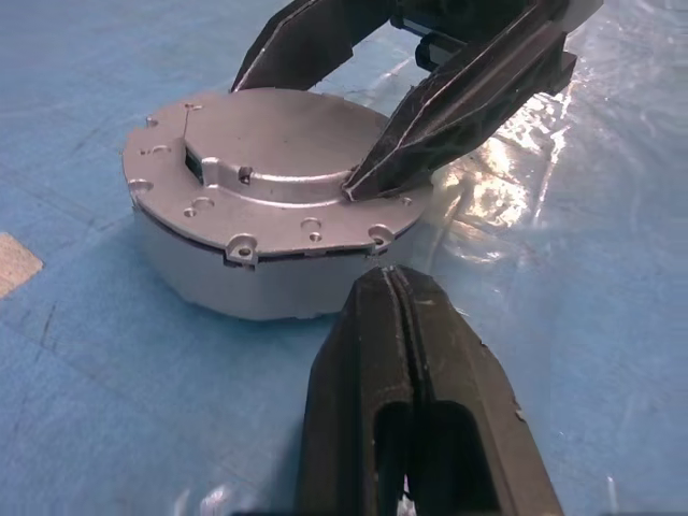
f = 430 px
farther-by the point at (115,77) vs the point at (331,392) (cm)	16.6
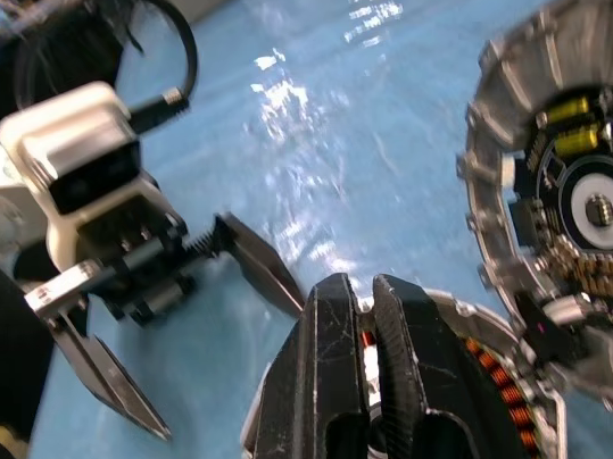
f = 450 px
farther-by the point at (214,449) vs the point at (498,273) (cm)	4.5
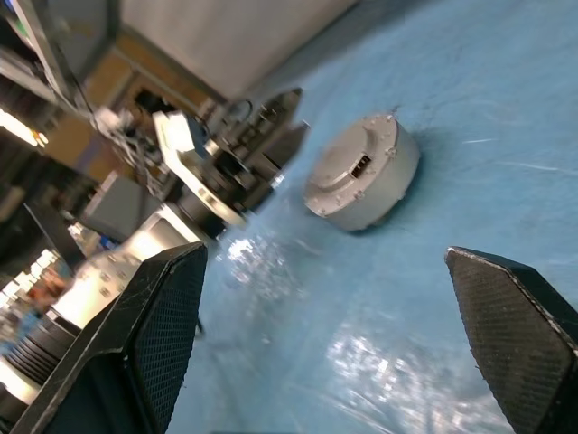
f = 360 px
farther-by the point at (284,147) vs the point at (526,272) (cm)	18.6
